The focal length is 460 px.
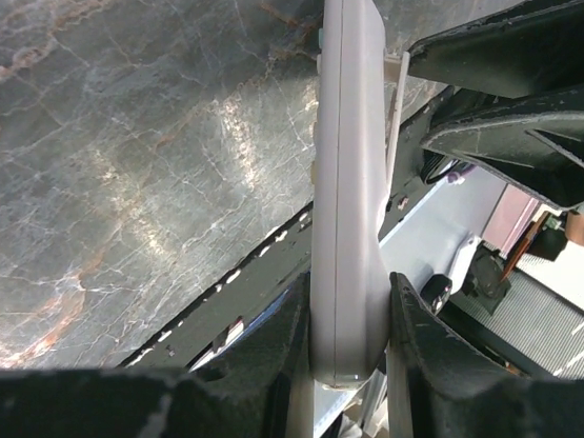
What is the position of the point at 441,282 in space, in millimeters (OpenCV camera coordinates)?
(225, 96, 658)

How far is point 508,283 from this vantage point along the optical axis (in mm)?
3789

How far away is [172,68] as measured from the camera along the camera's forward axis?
5.44 inches

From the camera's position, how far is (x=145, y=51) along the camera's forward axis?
129 mm

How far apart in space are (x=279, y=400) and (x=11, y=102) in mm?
93

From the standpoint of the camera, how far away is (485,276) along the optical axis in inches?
144.73

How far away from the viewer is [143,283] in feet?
0.606

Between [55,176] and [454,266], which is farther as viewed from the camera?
[454,266]

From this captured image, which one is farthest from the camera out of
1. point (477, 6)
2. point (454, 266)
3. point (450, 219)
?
point (454, 266)

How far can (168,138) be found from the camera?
0.152 m

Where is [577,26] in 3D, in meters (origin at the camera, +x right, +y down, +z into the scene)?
(0.104, -0.070, 0.152)

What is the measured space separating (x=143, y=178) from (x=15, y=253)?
40 millimetres

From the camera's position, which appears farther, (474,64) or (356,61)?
(474,64)

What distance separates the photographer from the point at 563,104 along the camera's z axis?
134mm

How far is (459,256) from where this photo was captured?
2.378 feet

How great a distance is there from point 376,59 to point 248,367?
10.6 centimetres

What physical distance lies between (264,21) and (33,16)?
0.227 ft

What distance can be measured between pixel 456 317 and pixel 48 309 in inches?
165.56

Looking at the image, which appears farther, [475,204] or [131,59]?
[475,204]

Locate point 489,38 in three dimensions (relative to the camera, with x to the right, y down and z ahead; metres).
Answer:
(0.071, -0.065, 0.154)

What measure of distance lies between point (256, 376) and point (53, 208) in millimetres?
93

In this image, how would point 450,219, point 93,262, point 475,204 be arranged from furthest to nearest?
point 475,204 > point 450,219 > point 93,262

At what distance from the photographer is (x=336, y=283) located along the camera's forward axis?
0.358 ft
